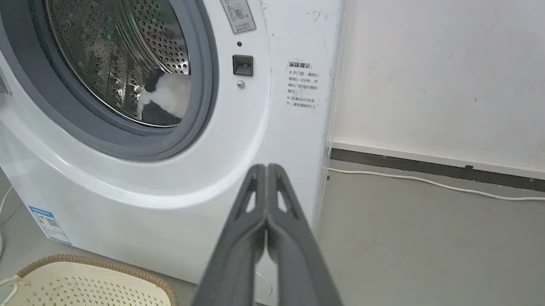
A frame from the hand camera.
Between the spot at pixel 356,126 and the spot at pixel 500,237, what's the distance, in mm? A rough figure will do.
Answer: Roughly 446 mm in a straight line.
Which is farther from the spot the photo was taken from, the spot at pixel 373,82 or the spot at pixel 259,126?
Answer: It's the spot at pixel 373,82.
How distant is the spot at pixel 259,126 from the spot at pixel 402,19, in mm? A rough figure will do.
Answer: The distance is about 555 mm.
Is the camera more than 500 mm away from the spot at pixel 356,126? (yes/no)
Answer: Yes
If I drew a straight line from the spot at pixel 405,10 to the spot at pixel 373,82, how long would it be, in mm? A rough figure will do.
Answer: That's roughly 182 mm.
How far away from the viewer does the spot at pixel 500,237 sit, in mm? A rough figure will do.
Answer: Depth: 721 mm.
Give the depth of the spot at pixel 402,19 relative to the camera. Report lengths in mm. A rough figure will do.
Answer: 707 mm or so.
